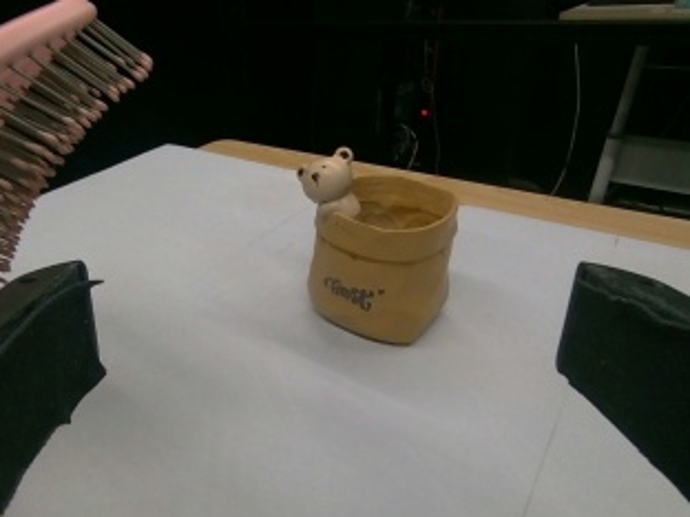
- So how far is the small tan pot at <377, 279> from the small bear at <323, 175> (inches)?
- 2.4 in.
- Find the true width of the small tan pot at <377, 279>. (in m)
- 0.075 m.
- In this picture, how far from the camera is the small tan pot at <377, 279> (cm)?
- 25.5 cm.
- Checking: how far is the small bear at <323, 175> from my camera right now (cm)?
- 25.0 cm.
